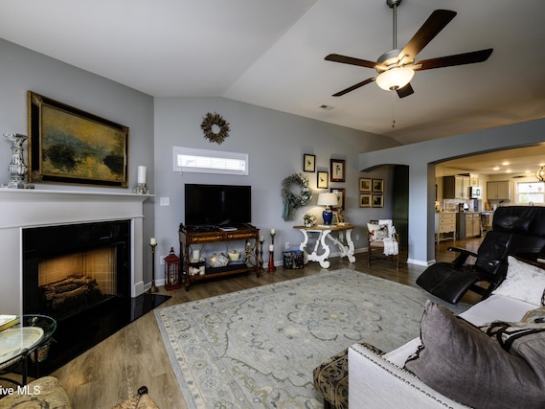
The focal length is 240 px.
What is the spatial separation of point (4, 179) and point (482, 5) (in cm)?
426

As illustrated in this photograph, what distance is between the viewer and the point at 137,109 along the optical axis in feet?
10.2

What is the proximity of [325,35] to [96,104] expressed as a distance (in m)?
2.57

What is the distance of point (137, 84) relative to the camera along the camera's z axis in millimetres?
2962

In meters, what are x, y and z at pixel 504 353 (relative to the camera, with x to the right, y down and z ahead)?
(0.67, 0.44, 0.75)

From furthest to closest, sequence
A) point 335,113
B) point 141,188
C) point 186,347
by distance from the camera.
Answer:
1. point 335,113
2. point 141,188
3. point 186,347

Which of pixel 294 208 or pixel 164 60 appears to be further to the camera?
pixel 294 208

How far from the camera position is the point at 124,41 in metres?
2.15

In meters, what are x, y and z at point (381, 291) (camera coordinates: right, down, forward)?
(1.40, 1.13, 3.23)

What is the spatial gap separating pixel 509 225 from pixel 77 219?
491 centimetres

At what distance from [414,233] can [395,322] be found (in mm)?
2971

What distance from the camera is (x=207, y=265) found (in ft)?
12.3

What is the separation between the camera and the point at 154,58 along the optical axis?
2.47 meters

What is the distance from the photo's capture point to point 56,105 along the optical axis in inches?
88.2

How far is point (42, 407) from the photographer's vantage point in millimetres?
931

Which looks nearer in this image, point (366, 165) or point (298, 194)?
point (298, 194)

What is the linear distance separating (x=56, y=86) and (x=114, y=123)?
0.60 meters

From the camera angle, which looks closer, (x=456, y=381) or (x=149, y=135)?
(x=456, y=381)

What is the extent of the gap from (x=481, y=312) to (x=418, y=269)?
274 cm

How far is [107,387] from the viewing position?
154 centimetres

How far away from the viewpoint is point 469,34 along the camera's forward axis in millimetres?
2519

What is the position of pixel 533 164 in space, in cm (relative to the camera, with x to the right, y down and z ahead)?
(720, -112, 718)

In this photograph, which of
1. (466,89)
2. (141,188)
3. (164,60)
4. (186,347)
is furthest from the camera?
(466,89)
